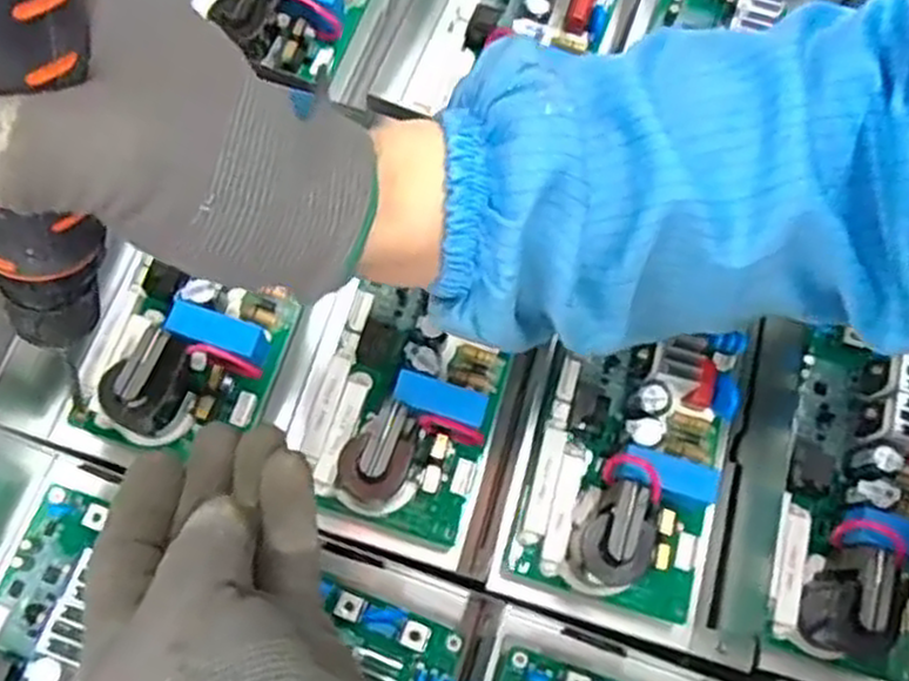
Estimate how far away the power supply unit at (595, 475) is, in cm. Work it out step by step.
Endpoints: (756, 330), (678, 647)
Physical span ≈ 14.5 cm
Span in pixels = √((756 − 678)² + (647 − 330)²) = 326 px
Focal length ≈ 840 px
Depth = focal length × physical span ÷ span in pixels = 840 × 14.5 ÷ 326 = 37.4 cm
